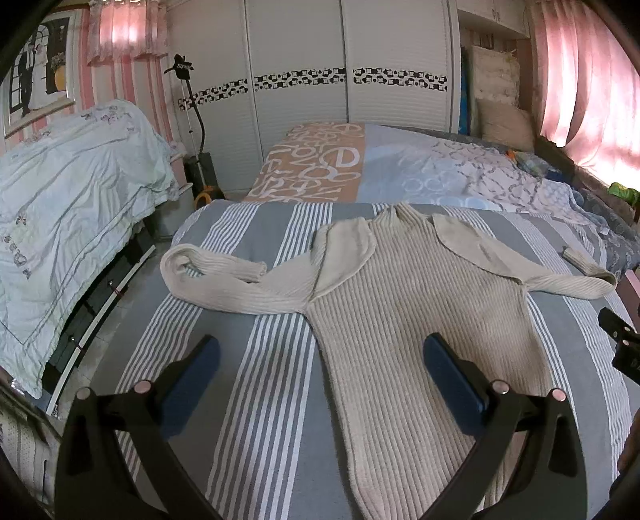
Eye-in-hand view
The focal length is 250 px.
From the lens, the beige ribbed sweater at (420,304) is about 30.6 centimeters away.
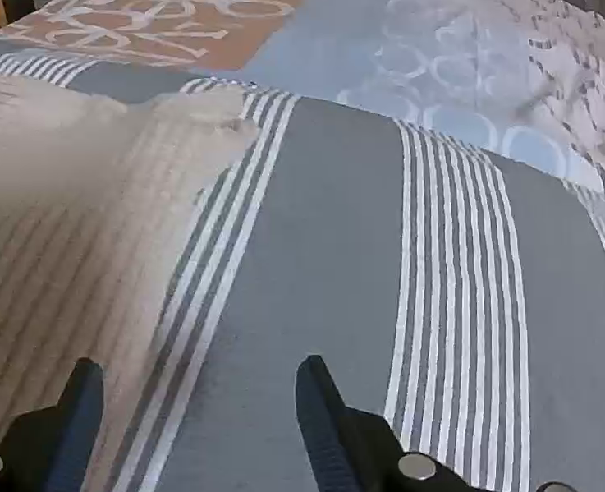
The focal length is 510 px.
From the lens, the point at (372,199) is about 32.9 centimeters away.
